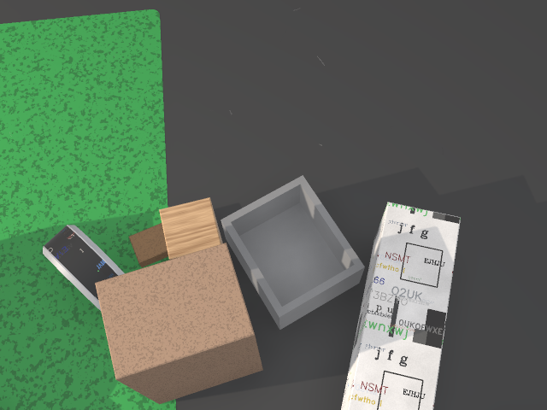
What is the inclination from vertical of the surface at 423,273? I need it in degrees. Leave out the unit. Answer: 90
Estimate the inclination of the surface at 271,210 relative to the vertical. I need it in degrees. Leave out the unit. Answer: 0
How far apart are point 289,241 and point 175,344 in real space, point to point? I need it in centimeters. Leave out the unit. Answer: 20.7
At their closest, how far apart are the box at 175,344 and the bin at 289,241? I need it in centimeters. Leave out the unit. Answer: 1.6
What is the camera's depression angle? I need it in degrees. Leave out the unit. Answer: 67
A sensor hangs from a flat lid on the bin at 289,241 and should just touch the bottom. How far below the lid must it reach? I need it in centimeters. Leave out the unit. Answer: 4.3
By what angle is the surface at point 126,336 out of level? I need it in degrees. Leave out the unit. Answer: 0
